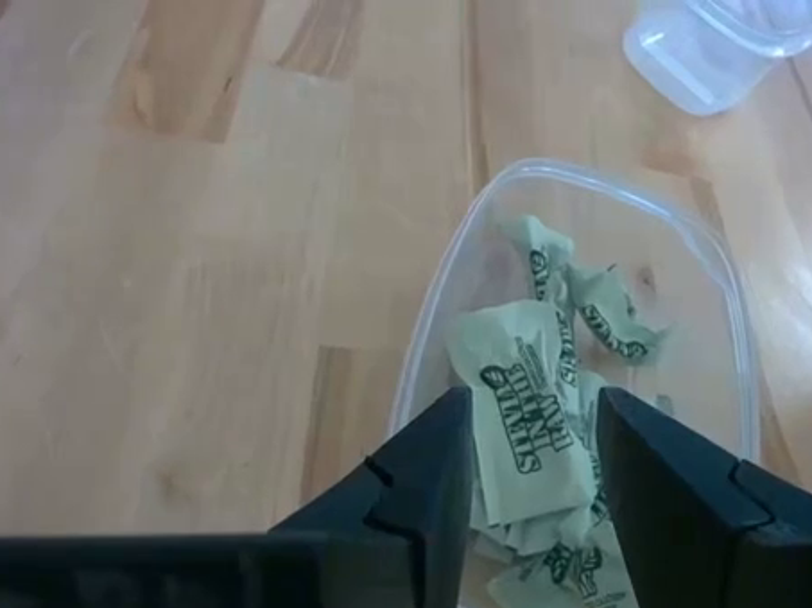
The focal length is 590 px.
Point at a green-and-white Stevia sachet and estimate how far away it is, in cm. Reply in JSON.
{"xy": [535, 463], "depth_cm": 16.4}
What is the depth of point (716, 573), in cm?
6.4
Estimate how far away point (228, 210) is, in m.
0.206
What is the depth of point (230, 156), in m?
0.217
